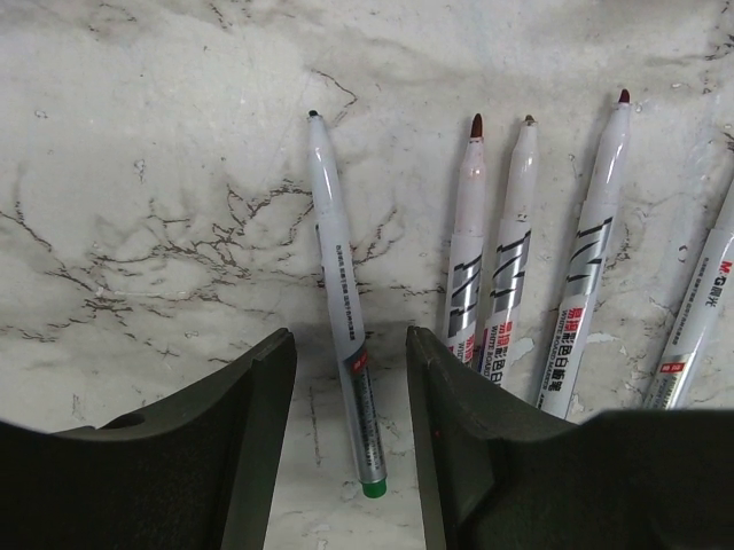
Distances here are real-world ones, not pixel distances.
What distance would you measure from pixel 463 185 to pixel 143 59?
0.333 ft

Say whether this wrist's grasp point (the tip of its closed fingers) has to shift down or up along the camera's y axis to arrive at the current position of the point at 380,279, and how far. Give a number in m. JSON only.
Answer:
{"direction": "up", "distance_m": 0.019}

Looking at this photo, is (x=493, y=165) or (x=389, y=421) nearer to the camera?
(x=493, y=165)

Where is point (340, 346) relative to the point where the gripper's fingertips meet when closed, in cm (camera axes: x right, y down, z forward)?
(-0.3, 0.3, -0.3)

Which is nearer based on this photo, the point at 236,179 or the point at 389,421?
the point at 236,179

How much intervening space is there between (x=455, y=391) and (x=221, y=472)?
0.045 meters

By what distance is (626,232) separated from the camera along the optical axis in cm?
14.7

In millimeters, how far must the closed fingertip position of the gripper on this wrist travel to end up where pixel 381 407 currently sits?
30

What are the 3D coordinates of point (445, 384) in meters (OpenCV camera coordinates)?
(0.015, 0.021, 0.093)

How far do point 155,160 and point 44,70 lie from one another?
0.039 metres

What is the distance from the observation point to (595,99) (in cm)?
13.7

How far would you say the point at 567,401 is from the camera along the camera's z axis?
15.1 centimetres

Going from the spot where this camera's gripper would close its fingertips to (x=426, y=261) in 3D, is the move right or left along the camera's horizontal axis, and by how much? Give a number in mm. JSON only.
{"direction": "right", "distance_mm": 25}

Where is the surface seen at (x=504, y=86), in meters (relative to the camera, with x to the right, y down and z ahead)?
(0.040, -0.059, 0.135)

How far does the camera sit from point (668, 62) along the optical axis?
5.30 inches

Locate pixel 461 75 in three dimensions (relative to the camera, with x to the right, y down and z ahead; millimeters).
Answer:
(27, -62, 134)

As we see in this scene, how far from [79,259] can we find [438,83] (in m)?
0.125

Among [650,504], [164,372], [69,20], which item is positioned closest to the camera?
[650,504]

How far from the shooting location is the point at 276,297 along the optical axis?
0.485 ft

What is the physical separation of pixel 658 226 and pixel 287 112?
0.410 feet

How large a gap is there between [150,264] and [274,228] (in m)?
0.042

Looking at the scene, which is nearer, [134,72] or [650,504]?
[650,504]

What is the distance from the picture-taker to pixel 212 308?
0.148 meters

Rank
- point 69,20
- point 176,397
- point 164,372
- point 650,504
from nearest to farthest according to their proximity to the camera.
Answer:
point 650,504 < point 176,397 < point 69,20 < point 164,372

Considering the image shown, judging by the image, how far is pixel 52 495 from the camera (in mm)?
39

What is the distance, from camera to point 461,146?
0.139m

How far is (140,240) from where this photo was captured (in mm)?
142
